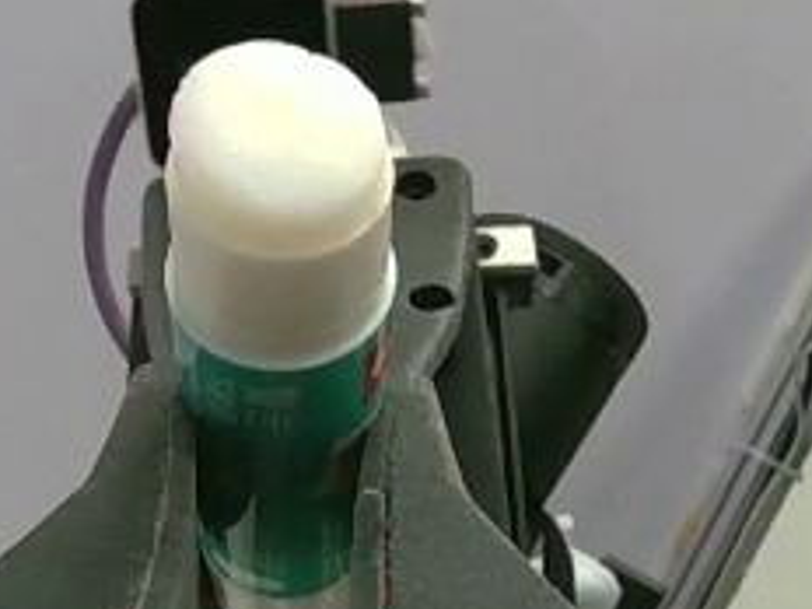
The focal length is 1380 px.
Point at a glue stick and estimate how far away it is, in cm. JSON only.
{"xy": [274, 169], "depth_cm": 10.4}
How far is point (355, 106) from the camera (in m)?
0.11
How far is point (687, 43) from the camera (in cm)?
84.1
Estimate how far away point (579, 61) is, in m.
0.82
